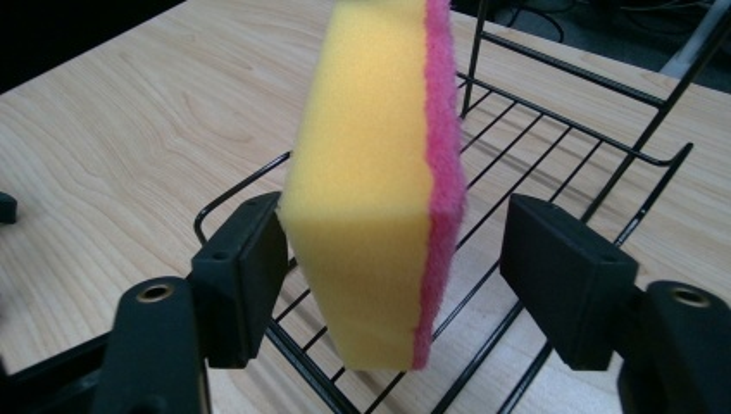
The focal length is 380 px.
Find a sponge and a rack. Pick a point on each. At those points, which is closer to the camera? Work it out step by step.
Sponge: pixel (371, 204), depth ≈ 5.7 cm
Rack: pixel (524, 142), depth ≈ 25.6 cm
Depths: 5.7 < 25.6
Closer: sponge
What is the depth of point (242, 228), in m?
0.083
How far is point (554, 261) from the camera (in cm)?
8.2
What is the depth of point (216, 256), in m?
0.073
